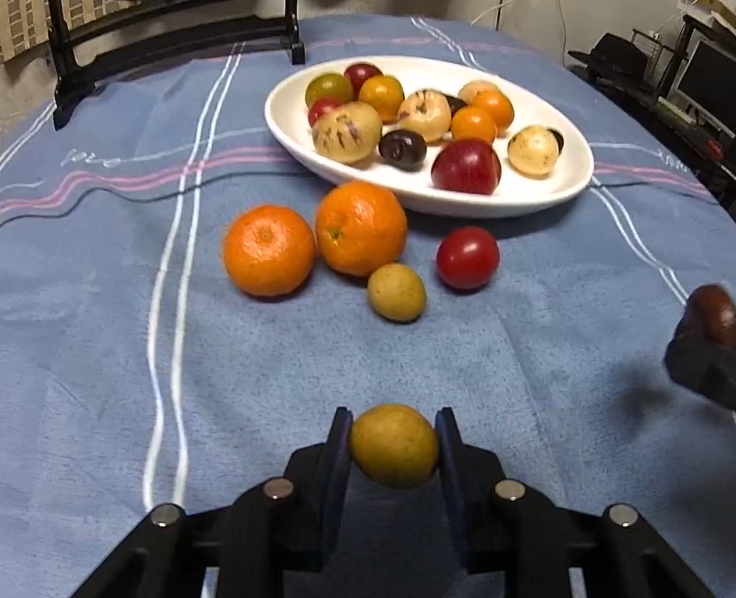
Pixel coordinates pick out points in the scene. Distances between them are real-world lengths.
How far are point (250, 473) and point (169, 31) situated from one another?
559 millimetres

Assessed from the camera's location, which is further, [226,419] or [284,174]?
[284,174]

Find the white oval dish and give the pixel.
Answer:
[575,178]

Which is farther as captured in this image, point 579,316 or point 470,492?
point 579,316

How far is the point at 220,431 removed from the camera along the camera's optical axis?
13.7cm

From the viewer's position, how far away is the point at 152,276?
0.178 meters

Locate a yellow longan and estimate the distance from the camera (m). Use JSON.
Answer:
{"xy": [394, 447], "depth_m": 0.101}

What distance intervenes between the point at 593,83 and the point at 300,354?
138.2cm

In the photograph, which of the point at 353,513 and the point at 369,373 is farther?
the point at 369,373

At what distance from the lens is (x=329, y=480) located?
0.085m

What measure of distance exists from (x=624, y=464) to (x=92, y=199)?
364mm

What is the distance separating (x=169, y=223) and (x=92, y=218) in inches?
2.72

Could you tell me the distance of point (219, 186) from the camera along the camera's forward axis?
0.232 m

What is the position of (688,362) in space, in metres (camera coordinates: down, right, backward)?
(0.020, 0.110, -0.094)

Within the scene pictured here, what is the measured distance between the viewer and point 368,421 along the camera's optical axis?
109 mm

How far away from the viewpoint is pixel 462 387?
0.156m

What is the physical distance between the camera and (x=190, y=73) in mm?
390

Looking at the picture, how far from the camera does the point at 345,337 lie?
0.169m

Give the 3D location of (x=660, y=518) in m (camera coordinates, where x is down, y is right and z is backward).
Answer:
(0.100, 0.134, -0.113)
